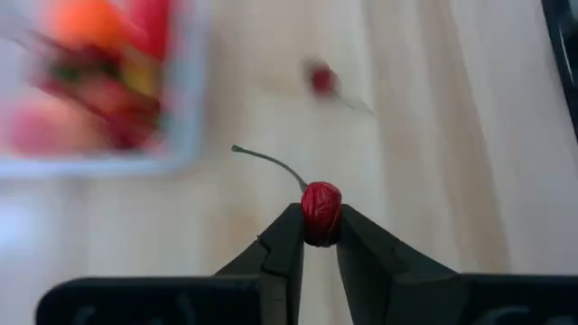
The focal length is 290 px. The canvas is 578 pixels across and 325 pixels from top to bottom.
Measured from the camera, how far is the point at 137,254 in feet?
0.691

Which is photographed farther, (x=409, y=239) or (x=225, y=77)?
(x=225, y=77)

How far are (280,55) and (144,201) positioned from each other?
15.3 centimetres

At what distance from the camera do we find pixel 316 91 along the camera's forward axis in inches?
8.81

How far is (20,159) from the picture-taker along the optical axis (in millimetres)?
188

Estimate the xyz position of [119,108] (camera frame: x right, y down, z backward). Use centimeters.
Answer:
(-11.6, -3.8, -19.6)

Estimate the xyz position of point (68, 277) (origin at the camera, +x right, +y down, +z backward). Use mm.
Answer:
(-163, 82, -211)

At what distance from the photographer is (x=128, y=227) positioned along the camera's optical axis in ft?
0.703

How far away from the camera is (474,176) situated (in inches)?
8.06

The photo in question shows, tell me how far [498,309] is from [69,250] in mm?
265

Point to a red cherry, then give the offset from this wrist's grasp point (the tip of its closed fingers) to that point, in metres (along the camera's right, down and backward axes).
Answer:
(321, 203), offset (0.000, -0.006, 0.007)

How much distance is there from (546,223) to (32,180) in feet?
1.240

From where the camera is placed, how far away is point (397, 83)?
221 mm

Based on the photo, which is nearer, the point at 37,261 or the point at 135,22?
the point at 135,22

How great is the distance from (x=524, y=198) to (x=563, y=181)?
29 millimetres

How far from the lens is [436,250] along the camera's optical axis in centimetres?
19.8

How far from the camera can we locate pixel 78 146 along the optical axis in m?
0.202

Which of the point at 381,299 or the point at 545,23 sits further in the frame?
the point at 545,23
